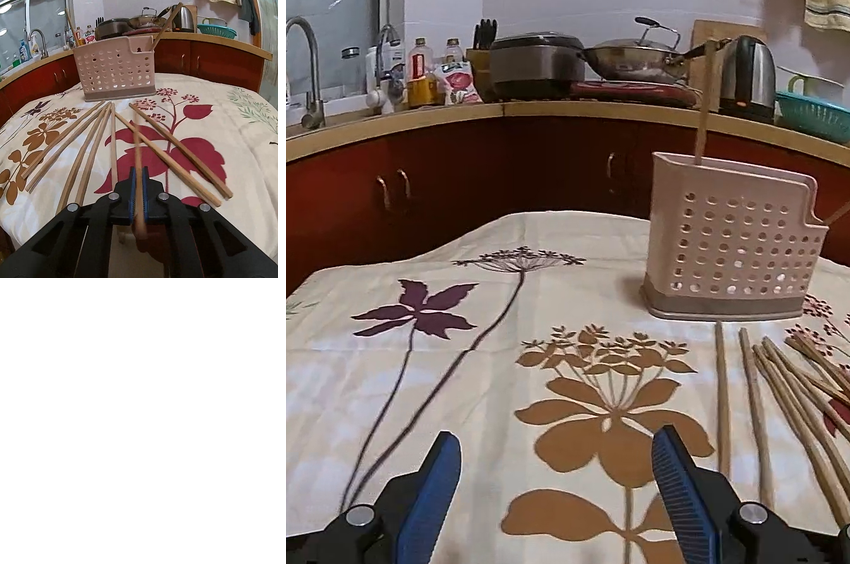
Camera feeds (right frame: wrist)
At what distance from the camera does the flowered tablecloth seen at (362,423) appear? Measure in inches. 9.0 inches.
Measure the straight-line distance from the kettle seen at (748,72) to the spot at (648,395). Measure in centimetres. 85.5 centimetres.
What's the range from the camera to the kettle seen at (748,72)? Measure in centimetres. 75.5 centimetres.
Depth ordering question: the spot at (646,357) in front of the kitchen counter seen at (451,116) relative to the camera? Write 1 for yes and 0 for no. 1
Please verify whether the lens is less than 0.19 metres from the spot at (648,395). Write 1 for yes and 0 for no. 0
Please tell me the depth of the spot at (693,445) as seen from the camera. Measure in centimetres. 22.4 centimetres.
